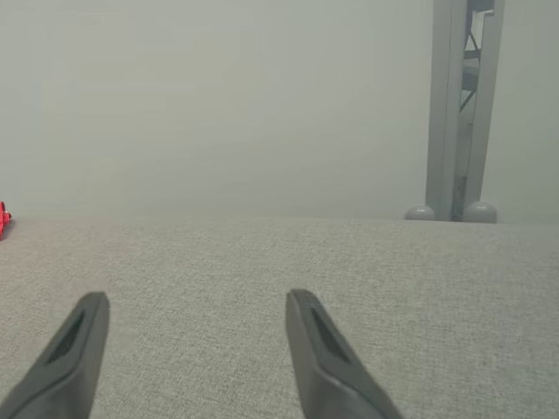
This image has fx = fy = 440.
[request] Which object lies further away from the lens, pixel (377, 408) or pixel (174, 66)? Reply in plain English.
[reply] pixel (174, 66)
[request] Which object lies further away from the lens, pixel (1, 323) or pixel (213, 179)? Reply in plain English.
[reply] pixel (213, 179)
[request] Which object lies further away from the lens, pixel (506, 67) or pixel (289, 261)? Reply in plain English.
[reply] pixel (506, 67)
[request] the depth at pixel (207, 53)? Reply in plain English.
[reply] 0.628 meters, roughly.
